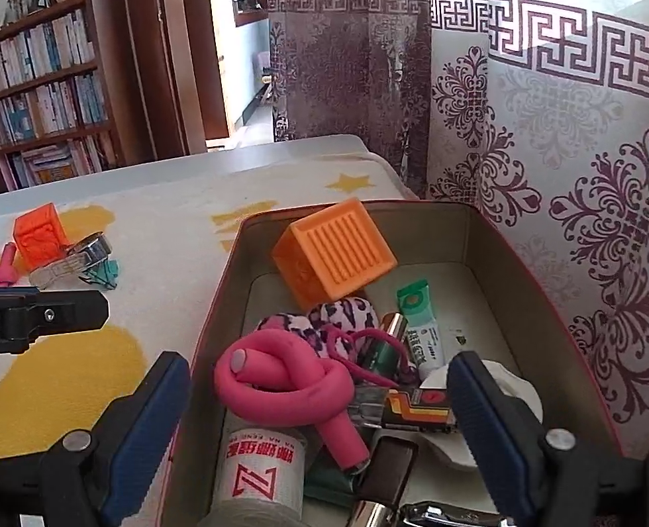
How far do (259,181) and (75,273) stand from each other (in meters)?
0.249

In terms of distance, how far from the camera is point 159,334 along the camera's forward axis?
0.279 metres

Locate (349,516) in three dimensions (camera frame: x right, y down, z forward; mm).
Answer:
(12, 110, 152)

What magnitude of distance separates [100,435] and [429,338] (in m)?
0.205

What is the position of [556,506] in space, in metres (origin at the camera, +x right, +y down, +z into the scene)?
(0.040, 0.042, 0.052)

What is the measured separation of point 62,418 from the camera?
0.211m

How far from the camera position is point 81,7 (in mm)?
1052

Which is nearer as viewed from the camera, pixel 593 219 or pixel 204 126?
pixel 593 219

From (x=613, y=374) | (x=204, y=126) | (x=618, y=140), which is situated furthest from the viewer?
(x=204, y=126)

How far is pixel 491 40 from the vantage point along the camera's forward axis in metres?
0.241

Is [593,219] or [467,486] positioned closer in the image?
[467,486]

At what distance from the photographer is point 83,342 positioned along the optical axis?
0.272m

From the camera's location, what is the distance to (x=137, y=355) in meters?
0.261

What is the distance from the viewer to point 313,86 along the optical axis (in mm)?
596

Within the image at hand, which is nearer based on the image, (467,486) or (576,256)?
(467,486)

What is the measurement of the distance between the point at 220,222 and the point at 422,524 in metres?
0.347

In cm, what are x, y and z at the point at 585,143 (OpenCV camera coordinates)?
(17.8, -7.9, 22.6)

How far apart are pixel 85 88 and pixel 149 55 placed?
28.4 centimetres

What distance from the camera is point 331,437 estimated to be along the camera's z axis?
0.164 meters

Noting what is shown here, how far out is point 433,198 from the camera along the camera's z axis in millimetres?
627

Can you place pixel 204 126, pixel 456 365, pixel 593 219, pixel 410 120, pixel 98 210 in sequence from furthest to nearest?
pixel 204 126 > pixel 410 120 > pixel 98 210 > pixel 593 219 > pixel 456 365

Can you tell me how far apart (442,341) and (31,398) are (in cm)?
28.9

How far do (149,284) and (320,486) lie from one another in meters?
0.238
